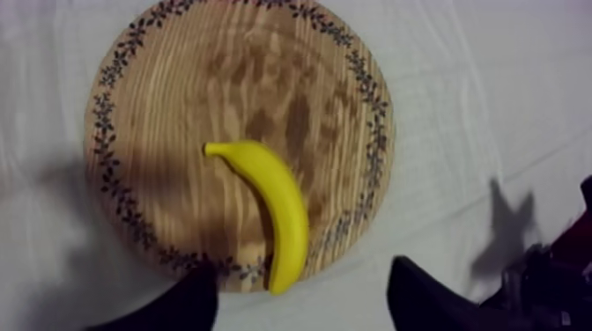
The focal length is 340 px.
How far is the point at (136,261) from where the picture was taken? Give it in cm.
31.2cm

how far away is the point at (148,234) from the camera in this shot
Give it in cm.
31.5cm

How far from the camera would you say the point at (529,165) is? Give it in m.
0.464m

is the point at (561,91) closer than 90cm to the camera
yes

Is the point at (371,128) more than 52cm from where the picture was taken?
no

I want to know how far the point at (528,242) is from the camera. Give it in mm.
458mm

